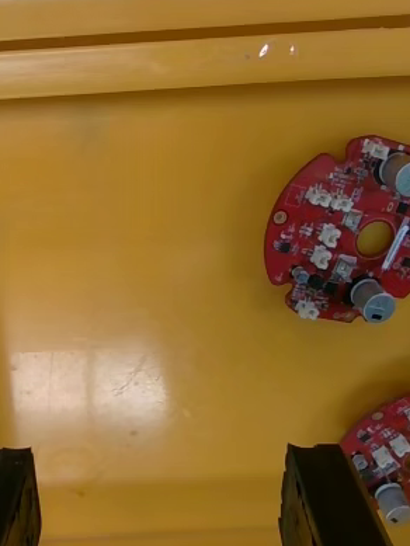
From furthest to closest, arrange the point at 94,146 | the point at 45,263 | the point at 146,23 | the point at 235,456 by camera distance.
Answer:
the point at 235,456, the point at 45,263, the point at 94,146, the point at 146,23

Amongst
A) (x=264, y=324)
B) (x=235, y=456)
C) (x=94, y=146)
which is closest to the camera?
(x=94, y=146)

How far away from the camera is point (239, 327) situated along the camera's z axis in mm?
290

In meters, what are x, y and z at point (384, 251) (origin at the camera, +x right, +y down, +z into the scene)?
(0.086, -0.011, 0.272)

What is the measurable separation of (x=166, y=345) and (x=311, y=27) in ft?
0.58

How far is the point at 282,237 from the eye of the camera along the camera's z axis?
25.4cm

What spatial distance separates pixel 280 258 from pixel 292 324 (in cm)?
4.7

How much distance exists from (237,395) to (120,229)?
11.3 cm

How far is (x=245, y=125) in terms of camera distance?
0.24 m

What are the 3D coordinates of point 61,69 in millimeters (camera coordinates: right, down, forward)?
(-46, -65, 168)

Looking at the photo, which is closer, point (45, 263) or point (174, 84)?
point (174, 84)

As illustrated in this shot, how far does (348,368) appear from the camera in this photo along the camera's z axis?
0.31 m

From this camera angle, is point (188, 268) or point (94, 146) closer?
point (94, 146)

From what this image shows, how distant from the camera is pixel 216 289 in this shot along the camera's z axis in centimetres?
27.9

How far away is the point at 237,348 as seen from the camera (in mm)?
295

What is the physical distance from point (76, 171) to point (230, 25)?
0.11m

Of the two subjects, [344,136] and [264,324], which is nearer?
[344,136]

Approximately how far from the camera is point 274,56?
171mm

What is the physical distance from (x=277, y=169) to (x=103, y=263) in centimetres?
9.4

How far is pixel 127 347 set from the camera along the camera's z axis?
0.952 ft

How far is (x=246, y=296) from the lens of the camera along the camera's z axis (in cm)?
28.2

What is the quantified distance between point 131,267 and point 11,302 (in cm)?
6.4

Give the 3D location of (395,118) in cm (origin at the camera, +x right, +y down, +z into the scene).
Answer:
(8.5, -6.9, 24.7)
